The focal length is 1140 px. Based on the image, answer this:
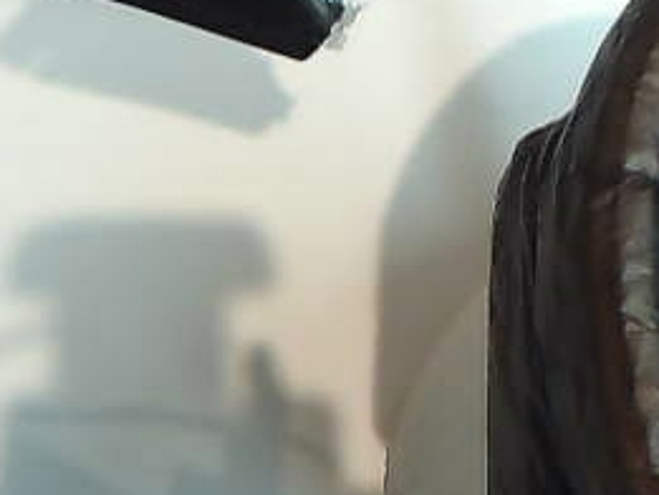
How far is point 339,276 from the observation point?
1.532 feet

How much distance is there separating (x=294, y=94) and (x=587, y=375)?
306 mm

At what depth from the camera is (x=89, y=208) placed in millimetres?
455

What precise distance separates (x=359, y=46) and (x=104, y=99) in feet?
0.374

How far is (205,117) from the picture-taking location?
0.478m

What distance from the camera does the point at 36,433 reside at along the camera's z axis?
0.424 m

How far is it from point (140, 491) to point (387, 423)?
0.095 meters

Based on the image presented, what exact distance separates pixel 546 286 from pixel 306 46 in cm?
8.1

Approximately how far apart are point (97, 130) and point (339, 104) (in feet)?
0.335

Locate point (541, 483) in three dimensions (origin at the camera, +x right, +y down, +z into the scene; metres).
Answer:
(0.043, 0.047, 0.235)

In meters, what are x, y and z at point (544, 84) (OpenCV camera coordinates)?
(0.099, -0.075, 0.518)

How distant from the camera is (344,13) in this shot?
0.876 feet

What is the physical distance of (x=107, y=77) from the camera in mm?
475

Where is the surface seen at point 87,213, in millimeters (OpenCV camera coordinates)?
(-94, -14, 454)

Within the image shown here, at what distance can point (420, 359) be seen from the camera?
462mm

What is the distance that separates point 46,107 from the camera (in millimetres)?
465

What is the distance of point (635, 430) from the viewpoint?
19.0cm

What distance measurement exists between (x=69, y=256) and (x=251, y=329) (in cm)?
7.5
